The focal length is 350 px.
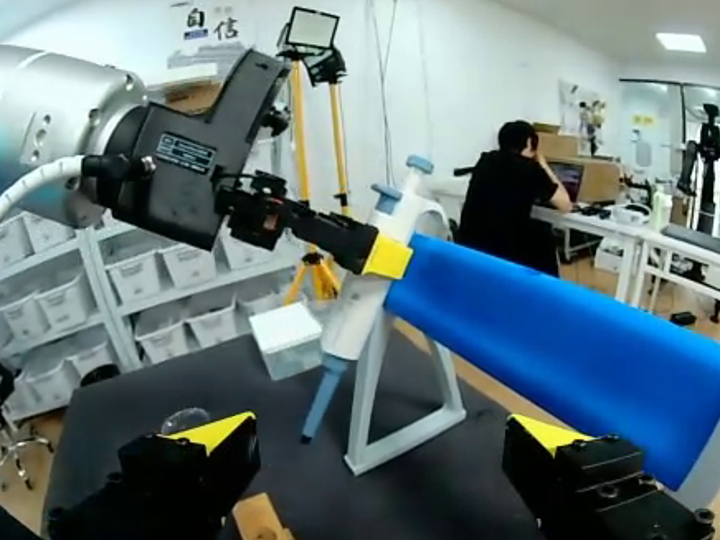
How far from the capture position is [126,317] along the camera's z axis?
1.648m

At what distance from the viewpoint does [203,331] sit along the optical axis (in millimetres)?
1828

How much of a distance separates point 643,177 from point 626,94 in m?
2.366

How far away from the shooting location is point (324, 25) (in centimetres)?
142.4

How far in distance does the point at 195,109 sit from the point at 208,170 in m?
1.838

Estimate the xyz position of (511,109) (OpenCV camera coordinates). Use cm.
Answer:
(146.1, -162.4, 297.4)

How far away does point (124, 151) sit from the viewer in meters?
0.143

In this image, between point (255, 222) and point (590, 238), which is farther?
point (590, 238)

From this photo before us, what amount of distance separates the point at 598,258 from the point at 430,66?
7.377 ft

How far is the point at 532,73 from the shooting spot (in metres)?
2.979

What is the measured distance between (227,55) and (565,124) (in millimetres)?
3643

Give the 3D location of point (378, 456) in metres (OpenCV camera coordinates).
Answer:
(0.019, 0.214, 0.361)

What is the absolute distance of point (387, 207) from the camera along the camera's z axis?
0.739 feet

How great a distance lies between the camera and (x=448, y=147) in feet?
9.149

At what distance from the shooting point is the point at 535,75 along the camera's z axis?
300.3 cm

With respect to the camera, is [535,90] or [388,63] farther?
[535,90]

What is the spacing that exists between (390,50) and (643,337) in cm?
281.5

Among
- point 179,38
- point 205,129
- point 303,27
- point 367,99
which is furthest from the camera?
point 367,99

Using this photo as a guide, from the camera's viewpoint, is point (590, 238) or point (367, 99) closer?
point (367, 99)

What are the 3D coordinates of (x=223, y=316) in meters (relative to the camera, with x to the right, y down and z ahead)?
(-0.775, 0.250, 1.861)

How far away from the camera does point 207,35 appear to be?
1734mm

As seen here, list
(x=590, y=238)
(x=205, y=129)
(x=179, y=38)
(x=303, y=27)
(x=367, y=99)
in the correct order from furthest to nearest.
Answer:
(x=590, y=238) > (x=367, y=99) > (x=179, y=38) > (x=303, y=27) > (x=205, y=129)

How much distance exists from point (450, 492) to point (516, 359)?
0.757ft
